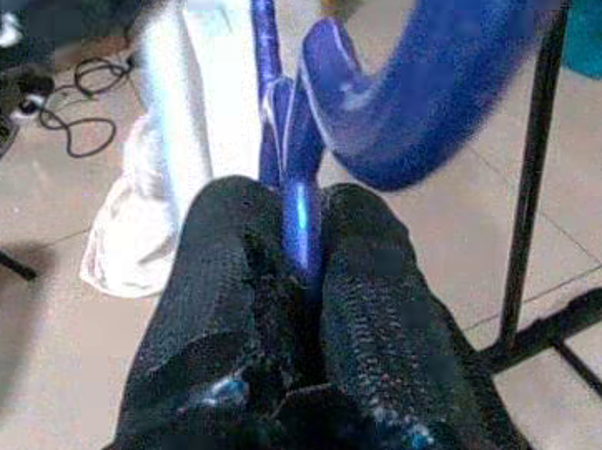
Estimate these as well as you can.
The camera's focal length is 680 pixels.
Roughly how much farther back than the spot at (311, 296) is the spot at (135, 259)? (Unit: centimeters)
105 cm

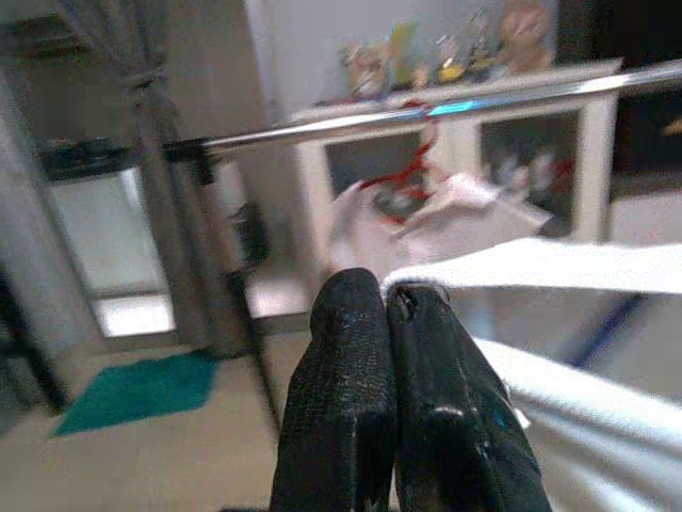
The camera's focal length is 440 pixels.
Roughly how much farther back than the spot at (469, 206) is the spot at (571, 214)? (Unit: centimeters)
57 cm

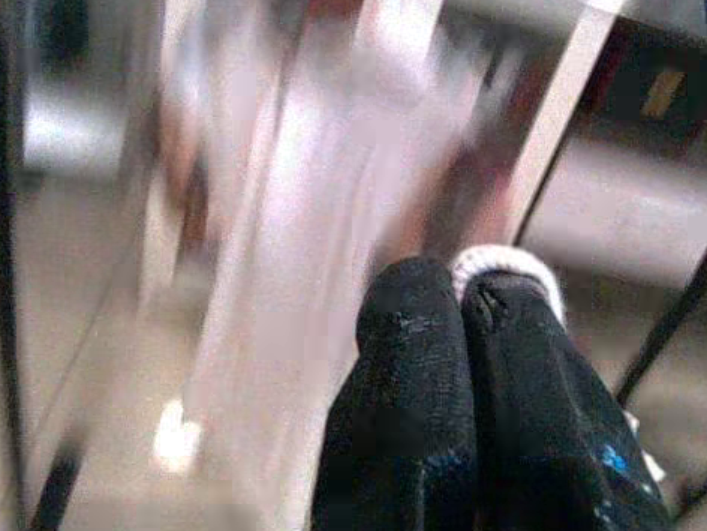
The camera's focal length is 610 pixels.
Roughly how much farther back than the spot at (313, 38) is the spot at (238, 360)? (Unit: centimeters)
16 cm

